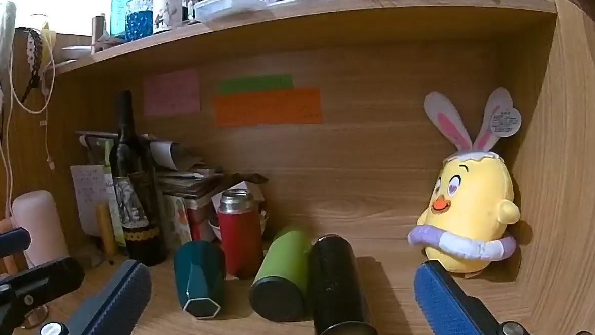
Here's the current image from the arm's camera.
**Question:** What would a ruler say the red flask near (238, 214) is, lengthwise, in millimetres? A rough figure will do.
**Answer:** 138 mm.

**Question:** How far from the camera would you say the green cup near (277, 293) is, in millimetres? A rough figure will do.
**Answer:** 341 mm.

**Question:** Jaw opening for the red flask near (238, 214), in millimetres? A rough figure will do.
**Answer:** 58 mm.

